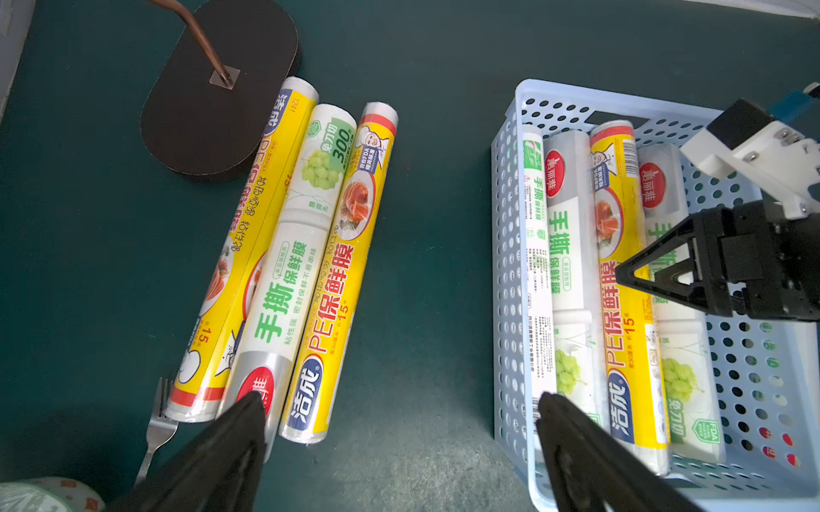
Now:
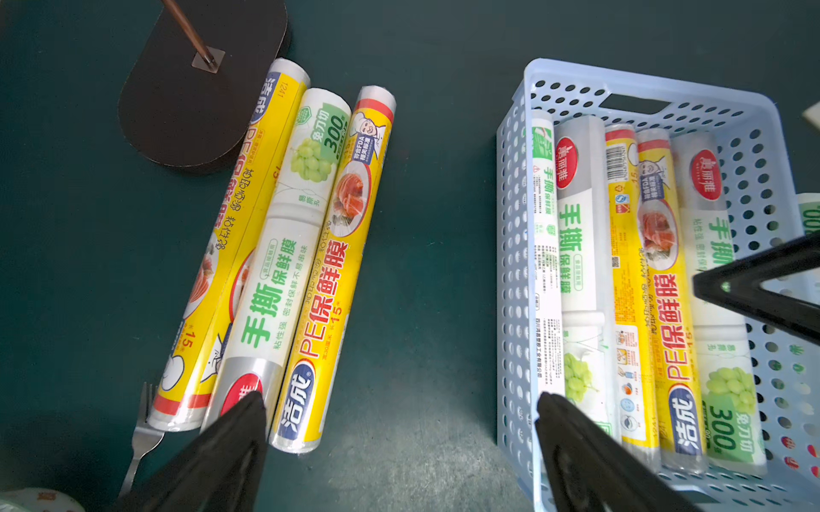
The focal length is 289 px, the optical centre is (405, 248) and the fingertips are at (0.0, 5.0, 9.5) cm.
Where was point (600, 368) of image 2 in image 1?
[588, 363]
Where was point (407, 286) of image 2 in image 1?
[408, 287]
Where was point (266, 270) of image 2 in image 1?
[278, 270]
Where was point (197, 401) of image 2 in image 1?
[212, 394]
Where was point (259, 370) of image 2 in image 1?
[271, 364]
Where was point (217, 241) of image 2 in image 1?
[232, 243]
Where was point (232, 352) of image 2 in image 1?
[246, 347]
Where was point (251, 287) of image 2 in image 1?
[264, 286]
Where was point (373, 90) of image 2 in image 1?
[377, 106]
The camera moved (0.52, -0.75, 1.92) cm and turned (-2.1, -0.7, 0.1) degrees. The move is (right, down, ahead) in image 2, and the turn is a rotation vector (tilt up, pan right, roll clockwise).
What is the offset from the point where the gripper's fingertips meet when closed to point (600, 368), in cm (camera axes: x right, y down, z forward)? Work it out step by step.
In image 1: (588, 363)
Lens distortion: small
Corrected for the turn = (588, 363) rotated by (2.1, 0.7, -0.1) degrees = (591, 351)
Parallax in y = 351 - 368 = -17 px
Pixels from centre = 351 - 248 = 103 px
Depth = (focal length * move down - pixels from centre * move ahead) / parallax = (289 * (-0.75) - 103 * 1.92) / (-17) = (-216.75 - 197.76) / (-17) = -414.51 / (-17) = 24.4 cm
Right of the camera: about 16.5 cm
Down from the camera: about 9.6 cm
Offset = (right, down, depth) - fingertips = (16.5, 9.6, 24.4) - (0.0, 5.0, 9.5) = (16.5, 4.6, 14.9) cm
If I closed now, would that point be between the fingertips? no
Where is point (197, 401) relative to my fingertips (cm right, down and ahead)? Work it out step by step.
In image 1: (212, 394)
Lens distortion: small
Corrected for the turn = (212, 394) rotated by (2.1, 0.7, -0.1) degrees = (221, 380)
Parallax in x = 221 - 197 = 24 px
Pixels from centre = 221 - 405 = -184 px
Depth = (focal length * move right - pixels from centre * move ahead) / parallax = (289 * 0.52 - (-184) * 1.92) / 24 = (150.28 - (-353.28)) / 24 = 503.56 / 24 = 21.0 cm
Right of the camera: about -15.1 cm
Down from the camera: about 10.5 cm
Offset = (right, down, depth) - fingertips = (-15.1, 10.5, 21.0) - (0.0, 5.0, 9.5) = (-15.1, 5.5, 11.5) cm
If I closed now, would that point be between the fingertips? no
